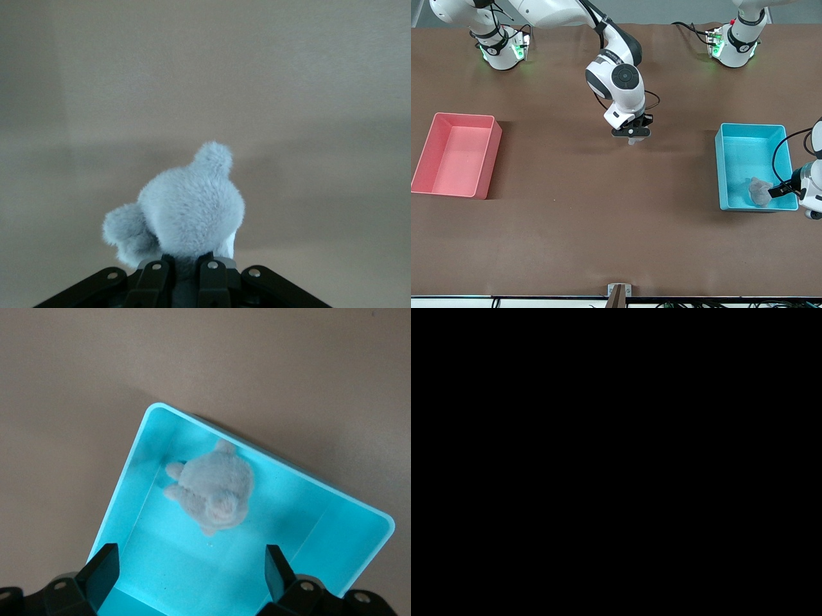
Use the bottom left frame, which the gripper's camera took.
If I'm looking through this camera, how far away is the cyan bin at x=129, y=494?
A) 17 centimetres
B) 11 centimetres
C) 28 centimetres
Answer:
C) 28 centimetres
Distance, the surface at x=33, y=380 to the cyan bin at x=129, y=494?
A) 13 centimetres
B) 22 centimetres
Answer:
B) 22 centimetres
So how far away from us is the surface at x=33, y=380 in this picture?
A) 69 centimetres
B) 16 centimetres
C) 33 centimetres
Answer:
C) 33 centimetres
Is the surface at x=231, y=437 nearer to the camera than the surface at x=191, y=443, or the other way round?
A) the surface at x=231, y=437
B) the surface at x=191, y=443
Answer:
A) the surface at x=231, y=437
For this image, is the camera closer to the surface at x=237, y=359 or not, when compared with the surface at x=213, y=509?
A) Yes
B) No
Answer:
B) No
How much distance separates the camera from the surface at x=179, y=463?
A) 15 centimetres
B) 31 centimetres
Answer:
B) 31 centimetres
Please estimate how far the surface at x=191, y=443 lies from the surface at x=179, y=463.
A) 1 centimetre
B) 2 centimetres
C) 3 centimetres
Answer:
C) 3 centimetres
The surface at x=95, y=393 — depth?
A) 60 centimetres
B) 18 centimetres
C) 109 centimetres
D) 33 centimetres
Answer:
D) 33 centimetres
